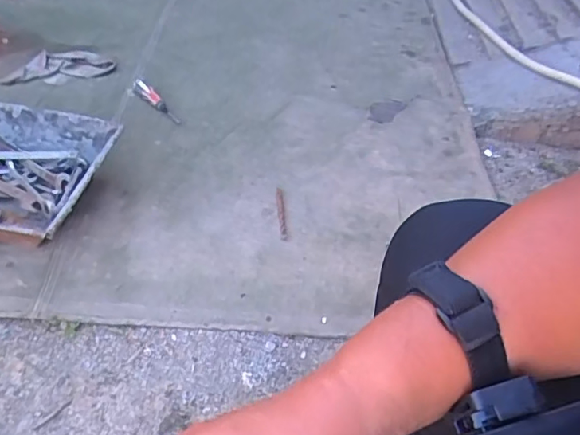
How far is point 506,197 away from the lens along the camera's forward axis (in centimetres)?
115.3

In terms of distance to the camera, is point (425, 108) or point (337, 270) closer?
point (337, 270)

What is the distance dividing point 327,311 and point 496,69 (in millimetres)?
822

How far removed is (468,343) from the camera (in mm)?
256

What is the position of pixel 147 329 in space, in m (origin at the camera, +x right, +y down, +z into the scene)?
(-0.222, 0.174, 0.838)

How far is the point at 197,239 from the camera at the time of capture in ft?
3.145

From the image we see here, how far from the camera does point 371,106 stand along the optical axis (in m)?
1.264

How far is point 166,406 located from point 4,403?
0.223m

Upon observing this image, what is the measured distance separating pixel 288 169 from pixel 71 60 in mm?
599

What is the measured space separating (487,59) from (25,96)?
110.1 centimetres

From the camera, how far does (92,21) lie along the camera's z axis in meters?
1.377

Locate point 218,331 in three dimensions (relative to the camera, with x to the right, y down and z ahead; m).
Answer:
(-0.110, 0.176, 0.830)

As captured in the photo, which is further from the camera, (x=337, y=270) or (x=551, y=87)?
(x=551, y=87)

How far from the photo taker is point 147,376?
795 mm

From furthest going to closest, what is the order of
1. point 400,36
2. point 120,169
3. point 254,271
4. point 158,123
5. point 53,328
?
point 400,36
point 158,123
point 120,169
point 254,271
point 53,328

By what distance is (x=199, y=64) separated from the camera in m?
1.328

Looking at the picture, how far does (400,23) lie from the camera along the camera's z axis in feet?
5.019

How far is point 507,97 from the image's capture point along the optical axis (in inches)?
50.50

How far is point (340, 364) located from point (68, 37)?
4.335 feet

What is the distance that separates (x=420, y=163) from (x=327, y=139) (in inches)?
8.03

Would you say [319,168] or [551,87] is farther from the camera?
[551,87]

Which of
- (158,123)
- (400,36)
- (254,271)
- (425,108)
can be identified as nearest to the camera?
(254,271)

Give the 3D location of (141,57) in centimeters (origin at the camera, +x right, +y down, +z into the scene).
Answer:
(-36.1, -38.8, 130.7)
